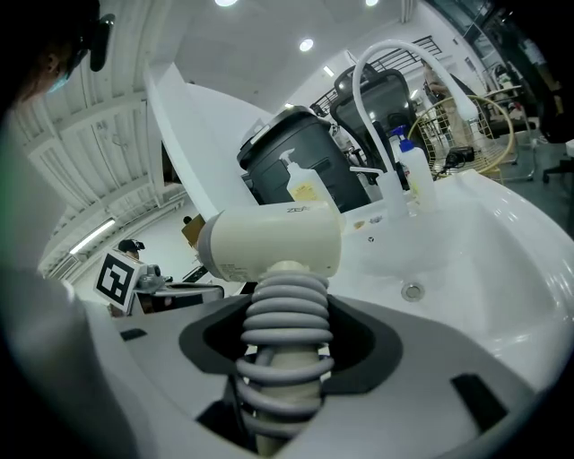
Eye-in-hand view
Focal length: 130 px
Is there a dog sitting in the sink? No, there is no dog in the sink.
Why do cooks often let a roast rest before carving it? Resting helps the meat hold on to its juices when it is sliced.
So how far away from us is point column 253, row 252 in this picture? 0.107 metres.
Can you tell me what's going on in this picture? A fisheye view shows a pale hair dryer with a coiled cord in front of a white sink with a curved faucet, with pump bottles and dark bins behind it in a bright indoor workspace.
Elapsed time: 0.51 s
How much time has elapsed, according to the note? The elapsed time is 0.51 s.
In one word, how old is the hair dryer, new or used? Unknown
